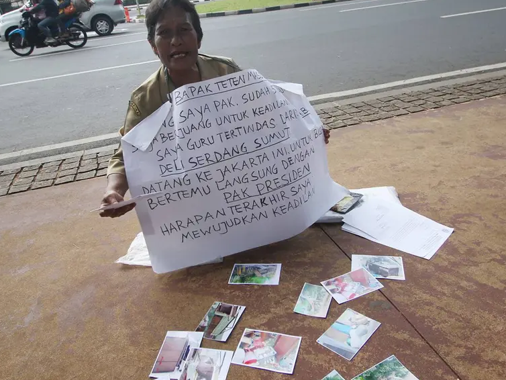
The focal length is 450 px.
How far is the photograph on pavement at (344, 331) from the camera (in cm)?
161.7
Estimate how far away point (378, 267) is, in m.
1.962
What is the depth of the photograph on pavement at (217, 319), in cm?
174.6
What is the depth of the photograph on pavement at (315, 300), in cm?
179.1
